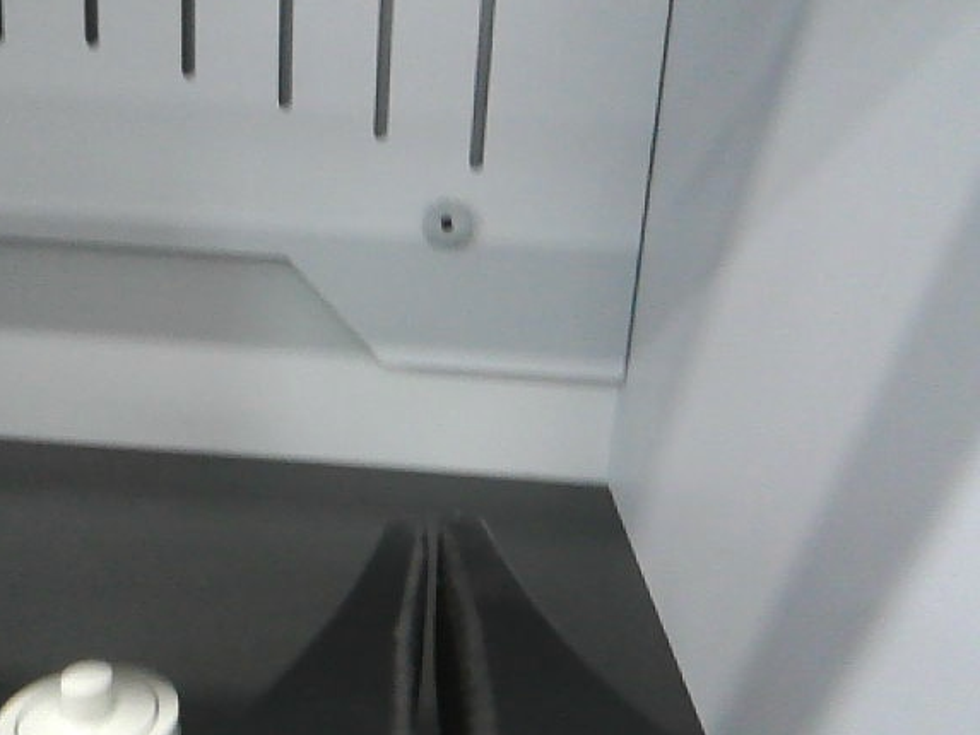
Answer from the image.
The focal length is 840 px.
### Is the lid on the left or right of the gripper as seen in the photo?
Left.

### If the hand keeps moving straight where it points, how far until the fingertips are level with the lid in centimeters?
20 centimeters.

### Up or down, going by the wrist camera, to point the end effector at the lid?
Down.

